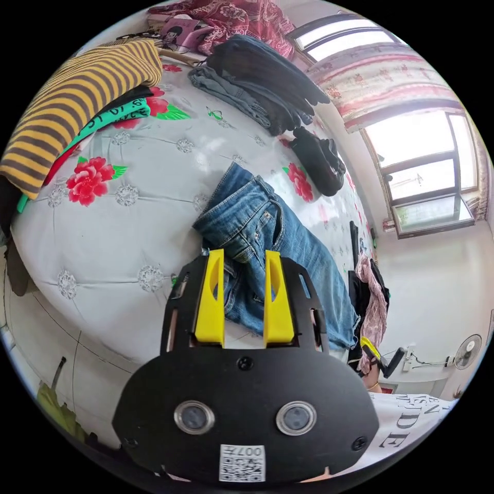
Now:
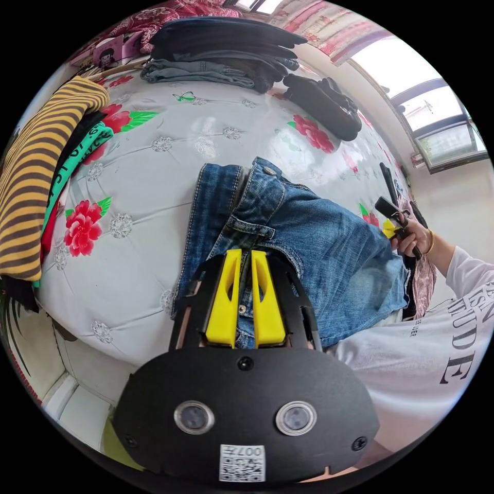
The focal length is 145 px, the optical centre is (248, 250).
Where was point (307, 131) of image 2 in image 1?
[296, 179]
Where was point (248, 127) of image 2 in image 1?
[252, 161]
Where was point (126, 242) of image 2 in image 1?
[126, 211]
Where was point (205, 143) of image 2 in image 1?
[216, 161]
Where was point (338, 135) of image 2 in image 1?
[320, 189]
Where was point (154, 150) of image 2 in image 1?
[176, 147]
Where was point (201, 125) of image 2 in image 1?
[219, 144]
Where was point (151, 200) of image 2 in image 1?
[160, 186]
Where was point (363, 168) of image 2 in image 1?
[333, 222]
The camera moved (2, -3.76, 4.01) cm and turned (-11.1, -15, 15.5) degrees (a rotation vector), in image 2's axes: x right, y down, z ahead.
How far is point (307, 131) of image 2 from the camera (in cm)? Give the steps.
Match in image 1: (296, 179)
Lens distortion: too large to triangulate
Depth ≈ 32.1 cm
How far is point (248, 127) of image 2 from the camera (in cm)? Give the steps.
Match in image 1: (252, 161)
Lens distortion: too large to triangulate
Depth ≈ 24.6 cm
